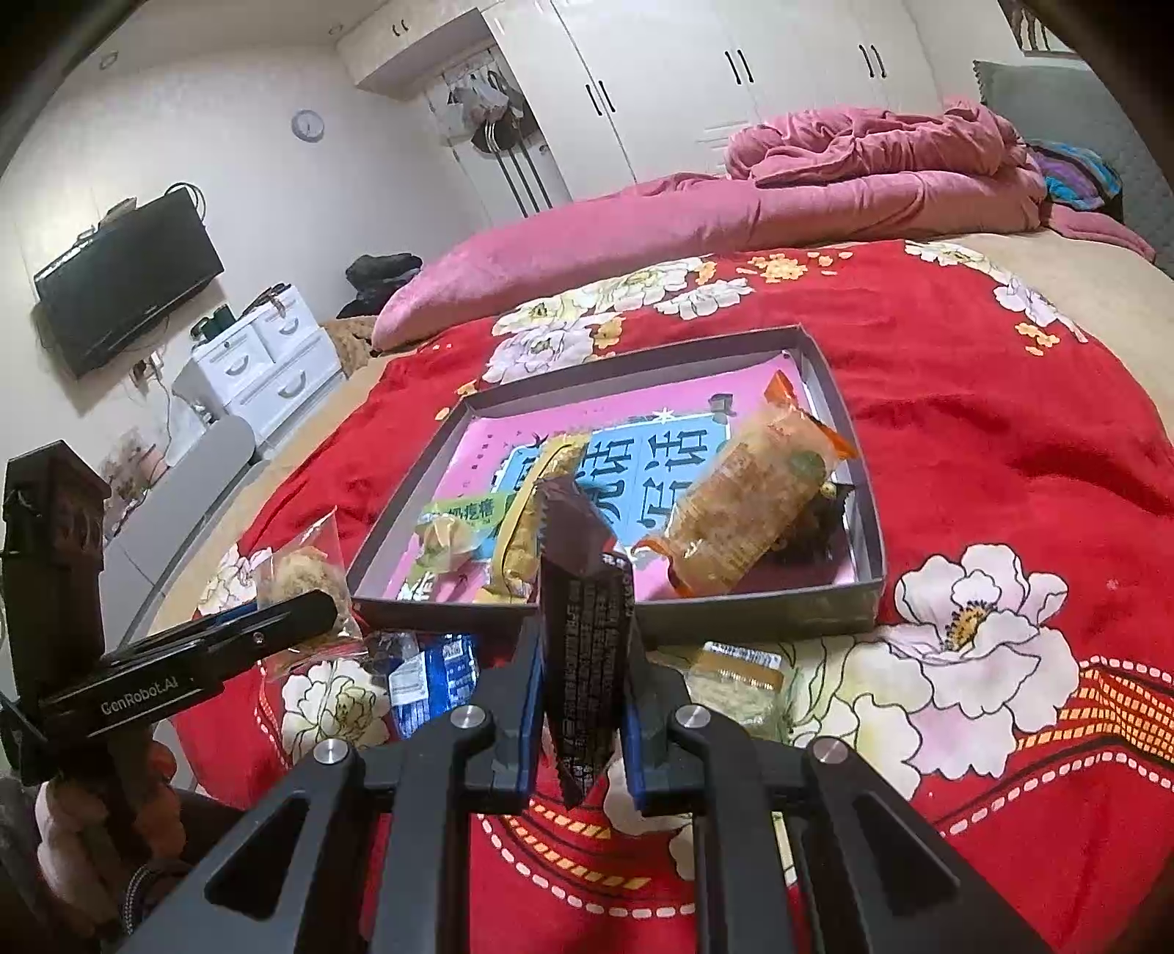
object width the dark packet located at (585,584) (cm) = 1.7
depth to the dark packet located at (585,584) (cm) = 8.3
